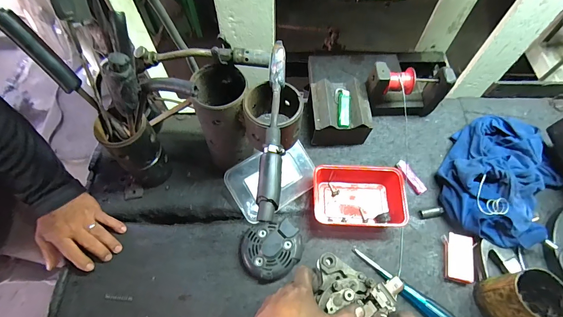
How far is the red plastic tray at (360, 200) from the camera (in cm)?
59.7
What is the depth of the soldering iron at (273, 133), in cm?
41.5
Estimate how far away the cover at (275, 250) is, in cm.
56.4
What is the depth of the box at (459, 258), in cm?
55.8
